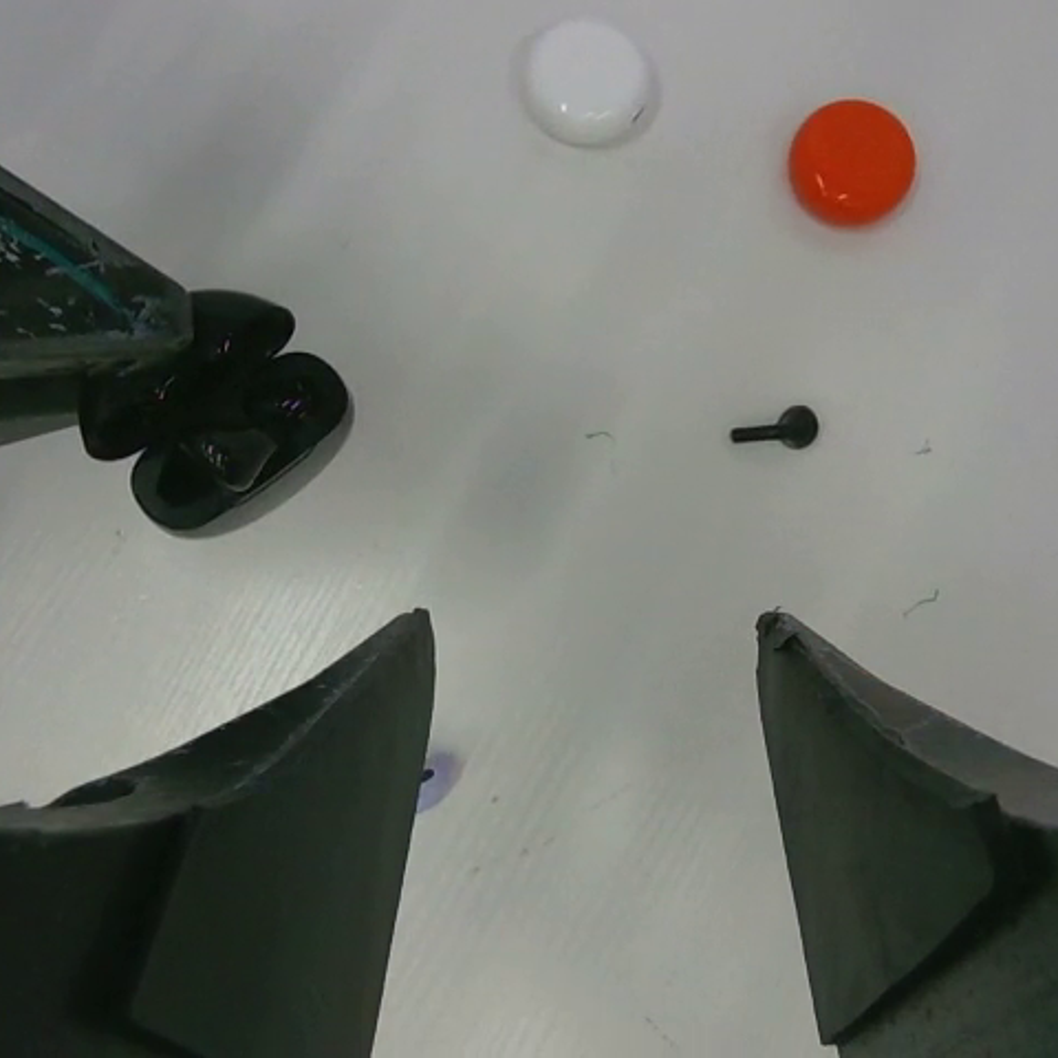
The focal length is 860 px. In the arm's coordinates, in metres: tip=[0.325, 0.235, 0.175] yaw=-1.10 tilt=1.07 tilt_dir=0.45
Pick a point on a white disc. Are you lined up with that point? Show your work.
White disc: at (589, 82)
Where the gripper would land if lowered straight down: (579, 662)
Gap right in the picture ≈ 0.002 m
Gap up in the picture ≈ 0.219 m
Picture right, in the arm's axes = (cos(yaw), sin(yaw)) = (cos(-1.10), sin(-1.10)) = (0.454, -0.891)
Picture up, in the arm's axes = (-sin(yaw), cos(yaw)) = (0.891, 0.454)
Move = gap right × picture right + gap up × picture up = 0.002 × (0.454, -0.891) + 0.219 × (0.891, 0.454) = (0.196, 0.098) m
New position = tip + move = (0.325, 0.235) + (0.196, 0.098) = (0.521, 0.333) m
Distance to move = √(0.196² + 0.098²) = 0.219 m
Lined up (within 0.02 m)? 0.219 ≥ 0.02, so no
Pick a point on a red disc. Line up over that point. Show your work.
Red disc: at (854, 153)
Where the gripper would land if lowered straight down: (579, 662)
Gap right in the picture ≈ 0.103 m
Gap up in the picture ≈ 0.191 m
Picture right, in the arm's axes = (cos(yaw), sin(yaw)) = (cos(-1.10), sin(-1.10)) = (0.454, -0.891)
Picture up, in the arm's axes = (-sin(yaw), cos(yaw)) = (0.891, 0.454)
Move = gap right × picture right + gap up × picture up = 0.103 × (0.454, -0.891) + 0.191 × (0.891, 0.454) = (0.217, -0.005) m
New position = tip + move = (0.325, 0.235) + (0.217, -0.005) = (0.542, 0.230) m
Distance to move = √(0.217² + (-0.005)²) = 0.217 m
Lined up before moving (within 0.02 m)? 0.217 ≥ 0.02, so no
